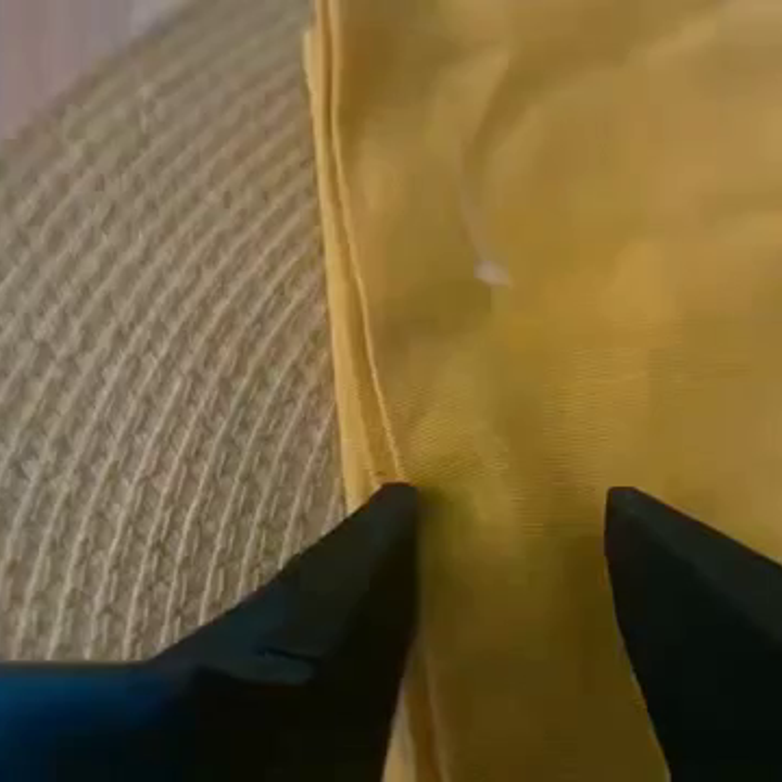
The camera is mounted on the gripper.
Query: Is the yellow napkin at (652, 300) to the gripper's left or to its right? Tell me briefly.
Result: Looks like right.
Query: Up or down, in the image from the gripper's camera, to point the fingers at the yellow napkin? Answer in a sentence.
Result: Shift up.
